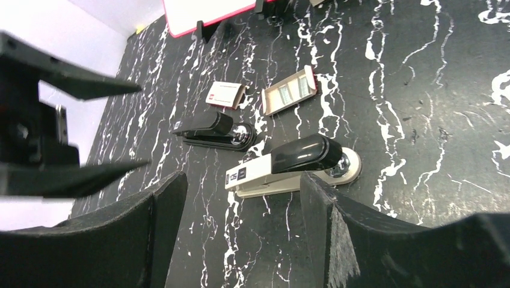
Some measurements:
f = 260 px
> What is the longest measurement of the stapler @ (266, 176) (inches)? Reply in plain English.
Estimated 5.9 inches.
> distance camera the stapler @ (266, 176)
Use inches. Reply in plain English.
Roughly 10.5 inches.
